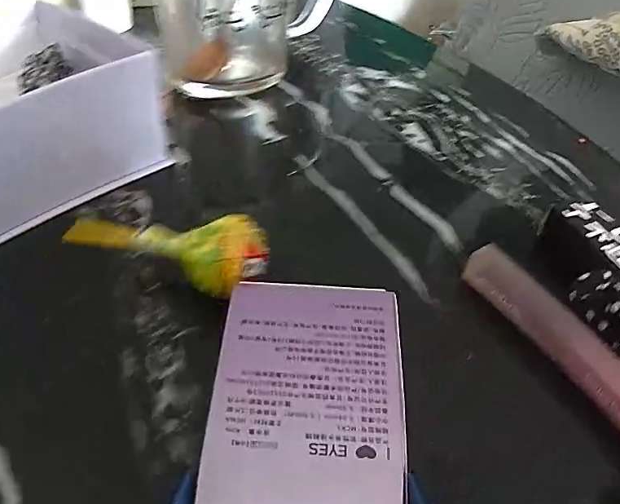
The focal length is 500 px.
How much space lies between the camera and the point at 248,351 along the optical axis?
13.4cm

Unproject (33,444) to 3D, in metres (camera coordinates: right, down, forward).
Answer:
(-0.081, 0.053, 0.122)

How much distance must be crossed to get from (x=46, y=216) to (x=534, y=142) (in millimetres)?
269

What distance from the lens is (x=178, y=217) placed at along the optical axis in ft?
0.656

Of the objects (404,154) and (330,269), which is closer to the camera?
(330,269)

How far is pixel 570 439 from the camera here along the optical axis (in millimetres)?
135

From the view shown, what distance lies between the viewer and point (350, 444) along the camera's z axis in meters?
0.115

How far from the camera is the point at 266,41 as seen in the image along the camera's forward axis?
267 mm

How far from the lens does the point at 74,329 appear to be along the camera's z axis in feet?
0.506

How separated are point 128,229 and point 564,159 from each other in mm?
241

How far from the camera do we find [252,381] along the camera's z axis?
0.416 feet

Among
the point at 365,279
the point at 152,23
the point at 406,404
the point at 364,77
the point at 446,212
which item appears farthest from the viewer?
the point at 152,23

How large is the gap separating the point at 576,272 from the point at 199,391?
0.156m

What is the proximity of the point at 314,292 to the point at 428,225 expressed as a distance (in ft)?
0.256

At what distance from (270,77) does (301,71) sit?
4.2 centimetres

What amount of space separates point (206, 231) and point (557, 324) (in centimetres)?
12.0

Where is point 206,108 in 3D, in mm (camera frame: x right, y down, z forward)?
(-58, -84, 276)

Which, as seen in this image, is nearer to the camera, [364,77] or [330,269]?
[330,269]

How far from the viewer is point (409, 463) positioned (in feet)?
0.418

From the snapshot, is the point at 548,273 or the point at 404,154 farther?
the point at 404,154

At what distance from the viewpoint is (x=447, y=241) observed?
0.200 meters

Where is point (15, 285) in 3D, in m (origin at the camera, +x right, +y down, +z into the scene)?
(-0.112, 0.008, 0.168)

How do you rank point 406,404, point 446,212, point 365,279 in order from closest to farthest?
1. point 406,404
2. point 365,279
3. point 446,212
